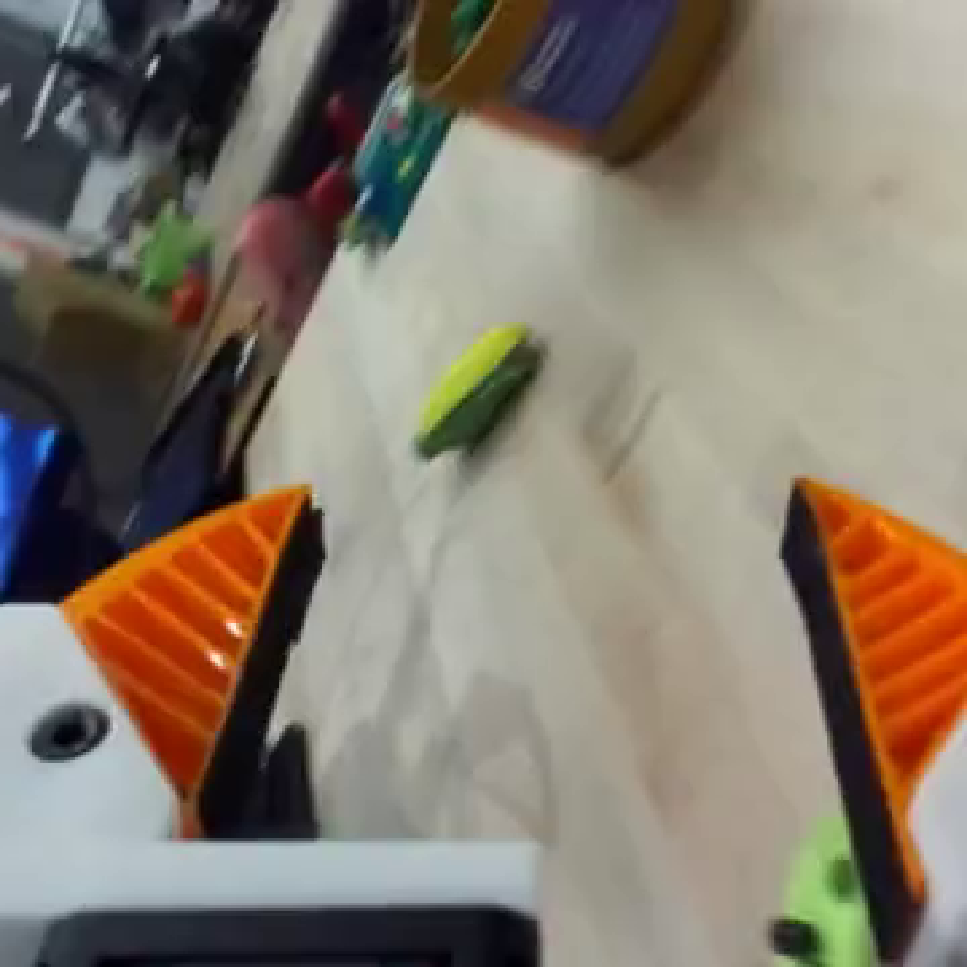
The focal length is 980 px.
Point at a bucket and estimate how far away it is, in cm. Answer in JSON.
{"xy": [570, 68], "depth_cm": 42.8}
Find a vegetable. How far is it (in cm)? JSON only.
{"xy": [476, 390], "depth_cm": 49.6}
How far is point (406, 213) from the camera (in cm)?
84.2
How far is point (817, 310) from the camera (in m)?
0.35
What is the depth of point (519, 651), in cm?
45.0
